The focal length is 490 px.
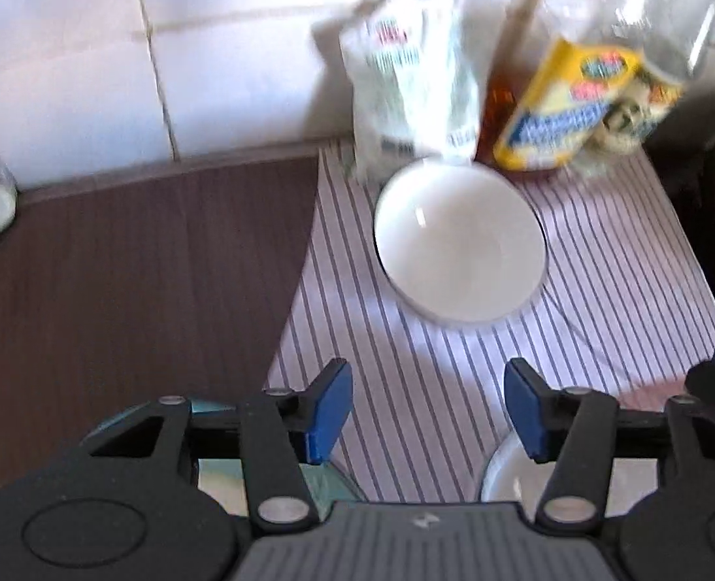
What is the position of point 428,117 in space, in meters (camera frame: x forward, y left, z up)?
(0.320, -0.047, 0.120)

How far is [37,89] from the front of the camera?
25.5 cm

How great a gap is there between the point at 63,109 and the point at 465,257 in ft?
1.006

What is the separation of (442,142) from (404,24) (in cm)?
9.5

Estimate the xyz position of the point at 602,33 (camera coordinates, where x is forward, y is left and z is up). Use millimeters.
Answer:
(247, -150, 162)

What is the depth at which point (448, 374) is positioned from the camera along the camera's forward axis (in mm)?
331

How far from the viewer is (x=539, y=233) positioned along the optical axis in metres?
0.313

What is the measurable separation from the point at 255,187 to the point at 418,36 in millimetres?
165

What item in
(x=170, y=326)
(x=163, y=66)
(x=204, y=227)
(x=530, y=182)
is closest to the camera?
(x=163, y=66)

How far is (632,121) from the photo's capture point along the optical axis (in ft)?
1.091

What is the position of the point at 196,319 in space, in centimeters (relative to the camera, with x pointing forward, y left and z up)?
(32.3, 11.1, -2.1)

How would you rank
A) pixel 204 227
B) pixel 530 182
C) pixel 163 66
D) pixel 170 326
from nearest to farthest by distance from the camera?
pixel 163 66, pixel 170 326, pixel 204 227, pixel 530 182

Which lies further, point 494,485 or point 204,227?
point 204,227

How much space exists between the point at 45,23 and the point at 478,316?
326mm

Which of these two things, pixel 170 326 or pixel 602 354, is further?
pixel 602 354

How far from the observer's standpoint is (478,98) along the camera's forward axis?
33.0 centimetres

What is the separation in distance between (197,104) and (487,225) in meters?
0.226

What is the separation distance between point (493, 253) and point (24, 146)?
0.363 metres

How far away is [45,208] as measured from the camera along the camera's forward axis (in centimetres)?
33.4

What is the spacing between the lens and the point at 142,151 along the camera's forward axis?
34.6 cm

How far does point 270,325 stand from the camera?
0.328 m

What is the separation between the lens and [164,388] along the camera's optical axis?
303 millimetres

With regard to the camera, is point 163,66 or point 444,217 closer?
point 163,66
